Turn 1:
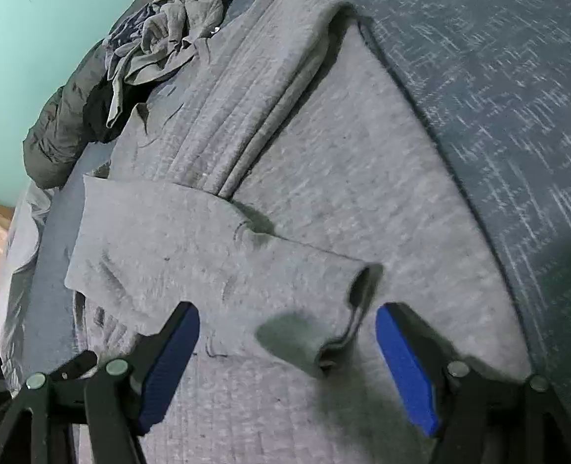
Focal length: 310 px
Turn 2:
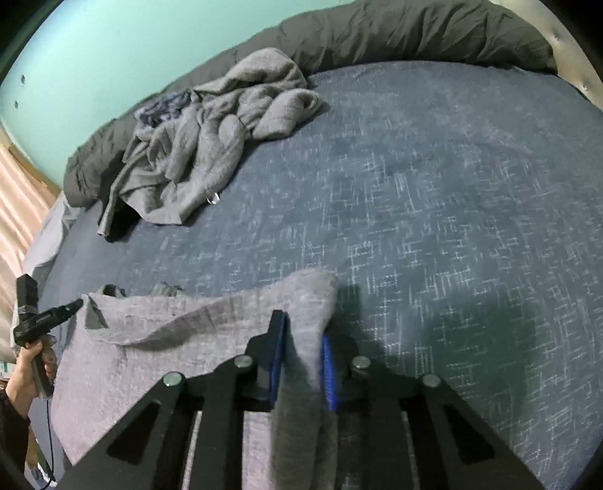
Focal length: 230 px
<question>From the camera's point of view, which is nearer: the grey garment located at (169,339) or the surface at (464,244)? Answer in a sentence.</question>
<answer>Between the surface at (464,244) and the grey garment located at (169,339), the nearer to the camera turns out to be the surface at (464,244).</answer>
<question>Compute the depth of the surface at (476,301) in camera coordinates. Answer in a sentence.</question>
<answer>The camera sees the surface at (476,301) at a depth of 0.106 m.</answer>
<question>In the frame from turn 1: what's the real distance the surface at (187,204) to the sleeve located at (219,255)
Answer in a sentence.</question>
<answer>As the crow flies, the surface at (187,204) to the sleeve located at (219,255) is 0.063 m.</answer>
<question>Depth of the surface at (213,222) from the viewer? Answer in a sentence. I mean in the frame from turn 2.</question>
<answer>The surface at (213,222) is at a depth of 0.236 m.</answer>
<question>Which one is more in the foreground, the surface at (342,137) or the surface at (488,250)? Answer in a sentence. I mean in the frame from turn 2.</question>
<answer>Weighing the surface at (342,137) against the surface at (488,250) for camera distance, the nearer is the surface at (488,250).</answer>
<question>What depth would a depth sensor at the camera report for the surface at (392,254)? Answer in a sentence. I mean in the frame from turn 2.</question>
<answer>The camera is separated from the surface at (392,254) by 0.143 m.</answer>
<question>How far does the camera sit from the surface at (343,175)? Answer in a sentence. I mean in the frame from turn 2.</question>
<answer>The surface at (343,175) is at a depth of 0.199 m.</answer>
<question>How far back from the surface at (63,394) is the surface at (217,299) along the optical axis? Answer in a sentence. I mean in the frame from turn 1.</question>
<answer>The camera's distance to the surface at (217,299) is greater than its distance to the surface at (63,394) by 0.112 m.</answer>
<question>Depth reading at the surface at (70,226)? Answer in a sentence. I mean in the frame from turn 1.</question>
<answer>The estimated depth of the surface at (70,226) from the camera is 0.611 m.</answer>
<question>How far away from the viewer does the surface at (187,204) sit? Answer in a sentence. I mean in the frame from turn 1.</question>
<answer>The scene depth at the surface at (187,204) is 0.224 m.</answer>
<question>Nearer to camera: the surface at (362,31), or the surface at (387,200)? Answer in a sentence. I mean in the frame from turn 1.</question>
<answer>Of the surface at (362,31) and the surface at (387,200), nearest the camera position is the surface at (387,200).</answer>
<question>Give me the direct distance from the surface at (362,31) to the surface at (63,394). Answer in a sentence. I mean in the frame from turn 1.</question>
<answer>The surface at (63,394) lies at a distance from the surface at (362,31) of about 0.256 m.</answer>
